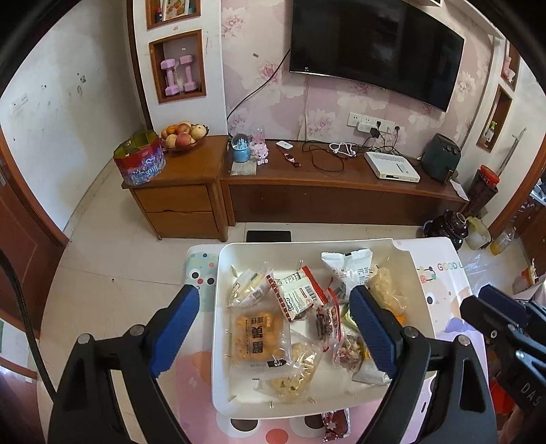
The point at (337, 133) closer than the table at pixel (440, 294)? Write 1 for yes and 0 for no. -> 0
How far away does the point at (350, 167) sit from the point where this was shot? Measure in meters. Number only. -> 1.093
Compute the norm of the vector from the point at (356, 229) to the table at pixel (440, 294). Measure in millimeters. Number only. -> 987
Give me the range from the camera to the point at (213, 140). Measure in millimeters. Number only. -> 1030
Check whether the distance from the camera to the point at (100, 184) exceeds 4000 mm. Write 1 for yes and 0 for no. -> 0
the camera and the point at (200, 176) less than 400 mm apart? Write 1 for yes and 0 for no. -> 0
